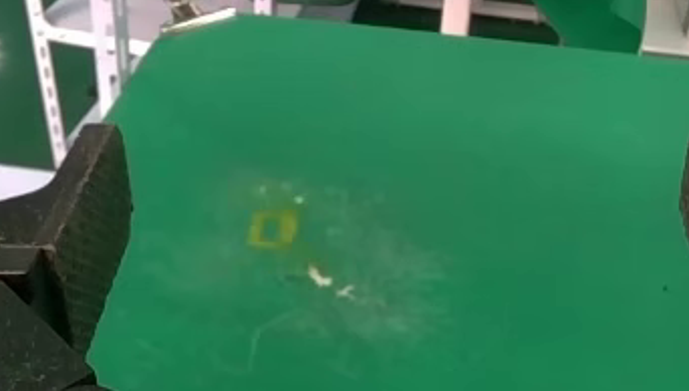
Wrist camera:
**Question:** What distance is the point at (629,39) from the camera at in cm?
**Answer:** Approximately 140.6 centimetres.

**Question:** Is the point at (256,93) further back in the scene than the point at (542,379)?
**Answer:** yes

**Question:** Report the depth value at the point at (490,232). Measure in cm.
**Answer:** I'd estimate 61.4 centimetres.

**Question:** Could you check if the point at (295,200) is closer to the camera than 100 centimetres?
**Answer:** yes

**Question:** If I drew a straight line from the point at (629,39) to the point at (256,93), how long would it be in cm?
**Answer:** The distance is about 88.5 centimetres.

**Question:** Can you tell if the point at (109,180) is closer to the camera than the point at (567,250)?
**Answer:** yes

